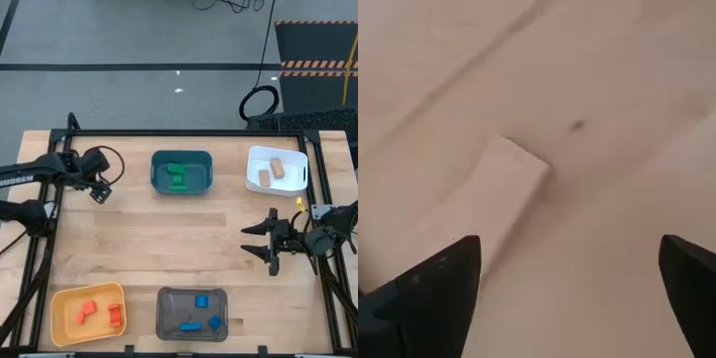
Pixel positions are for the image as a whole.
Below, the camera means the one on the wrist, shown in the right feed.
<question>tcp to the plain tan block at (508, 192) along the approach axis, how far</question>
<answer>63 mm.</answer>
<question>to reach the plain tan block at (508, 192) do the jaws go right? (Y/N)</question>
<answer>N.</answer>
